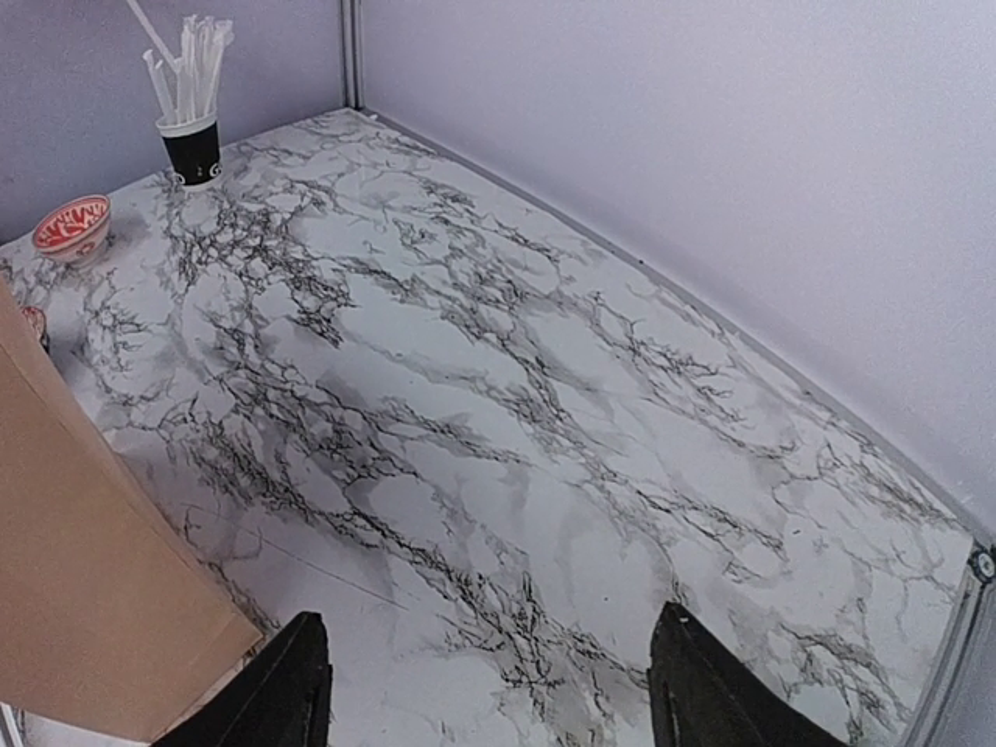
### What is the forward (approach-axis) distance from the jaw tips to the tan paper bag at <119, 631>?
Around 4.8 cm

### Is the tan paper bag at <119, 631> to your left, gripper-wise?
Yes

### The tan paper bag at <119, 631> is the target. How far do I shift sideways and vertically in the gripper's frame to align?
15.9 cm to the left / 9.1 cm down

